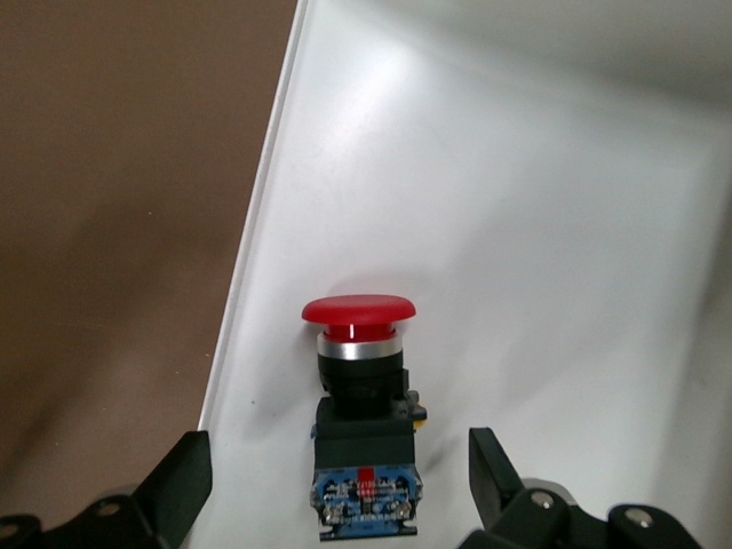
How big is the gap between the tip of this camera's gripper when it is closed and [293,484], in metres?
0.04

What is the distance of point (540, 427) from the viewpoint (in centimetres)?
19.3

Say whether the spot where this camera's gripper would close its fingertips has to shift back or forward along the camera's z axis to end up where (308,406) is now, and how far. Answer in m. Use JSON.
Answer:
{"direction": "forward", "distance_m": 0.023}

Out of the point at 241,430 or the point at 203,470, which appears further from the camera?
the point at 241,430

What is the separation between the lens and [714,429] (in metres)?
0.17

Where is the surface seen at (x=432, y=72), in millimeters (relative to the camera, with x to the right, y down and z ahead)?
(28, -88, 190)

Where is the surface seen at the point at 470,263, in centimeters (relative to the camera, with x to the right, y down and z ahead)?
(4.4, -0.5, 19.0)

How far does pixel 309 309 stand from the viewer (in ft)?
0.54

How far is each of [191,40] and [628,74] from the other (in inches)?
11.01

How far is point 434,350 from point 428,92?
0.365 ft

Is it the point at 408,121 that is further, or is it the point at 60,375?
the point at 60,375

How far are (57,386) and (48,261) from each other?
9.1 centimetres

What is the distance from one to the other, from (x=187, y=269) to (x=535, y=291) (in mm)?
241

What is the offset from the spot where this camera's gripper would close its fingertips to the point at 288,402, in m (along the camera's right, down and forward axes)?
(-0.023, -0.007, 0.023)

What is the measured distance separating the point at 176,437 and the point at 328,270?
223 mm

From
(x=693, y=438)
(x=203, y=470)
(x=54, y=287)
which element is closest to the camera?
(x=203, y=470)

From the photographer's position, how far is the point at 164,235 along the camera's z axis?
31.7 centimetres

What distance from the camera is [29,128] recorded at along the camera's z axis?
31.0cm

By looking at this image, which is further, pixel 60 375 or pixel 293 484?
pixel 60 375

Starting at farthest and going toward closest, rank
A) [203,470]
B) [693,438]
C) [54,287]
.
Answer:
[54,287]
[693,438]
[203,470]

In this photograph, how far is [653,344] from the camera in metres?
0.19

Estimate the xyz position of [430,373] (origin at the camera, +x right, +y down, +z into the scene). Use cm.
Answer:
(2.7, 4.2, 19.0)

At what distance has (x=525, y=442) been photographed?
192 millimetres

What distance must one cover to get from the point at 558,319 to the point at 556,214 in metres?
0.05

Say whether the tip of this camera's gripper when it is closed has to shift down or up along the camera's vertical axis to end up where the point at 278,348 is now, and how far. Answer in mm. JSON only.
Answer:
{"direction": "up", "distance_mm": 29}

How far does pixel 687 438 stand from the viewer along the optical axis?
0.18m

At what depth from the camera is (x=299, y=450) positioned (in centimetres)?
18.7
